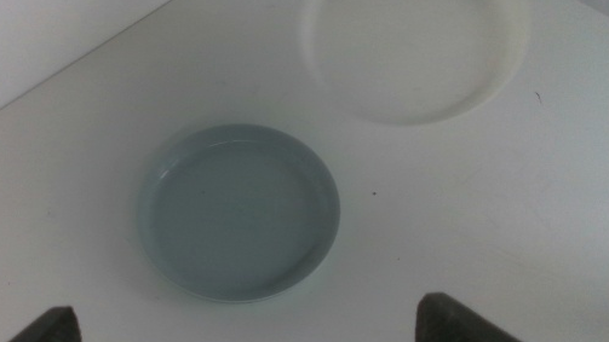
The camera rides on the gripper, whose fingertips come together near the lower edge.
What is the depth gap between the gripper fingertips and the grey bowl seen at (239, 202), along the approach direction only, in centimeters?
Close to 39.7 cm.

